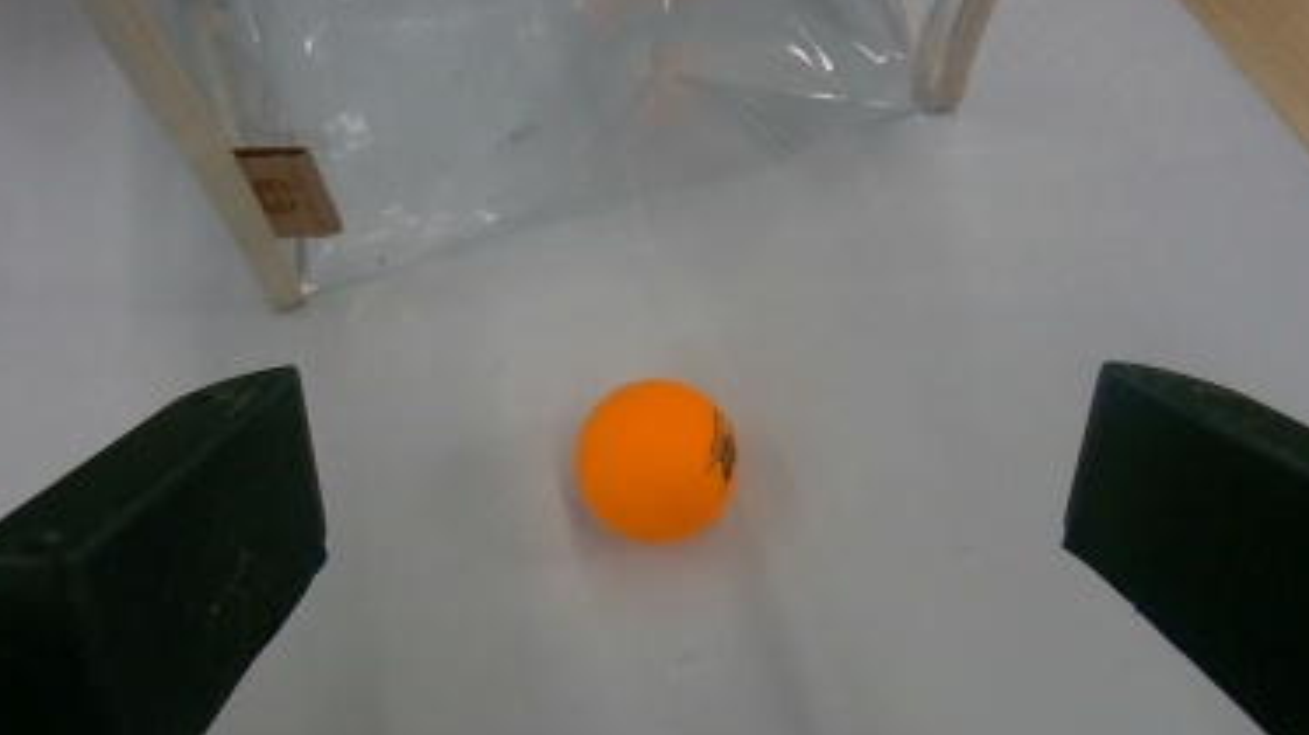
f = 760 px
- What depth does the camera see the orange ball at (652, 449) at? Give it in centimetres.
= 17.4
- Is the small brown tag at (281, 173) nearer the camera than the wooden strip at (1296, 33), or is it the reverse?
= small brown tag
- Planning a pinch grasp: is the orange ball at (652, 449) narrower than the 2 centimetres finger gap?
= Nope.
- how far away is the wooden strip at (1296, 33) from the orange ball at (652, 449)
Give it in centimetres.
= 32.1
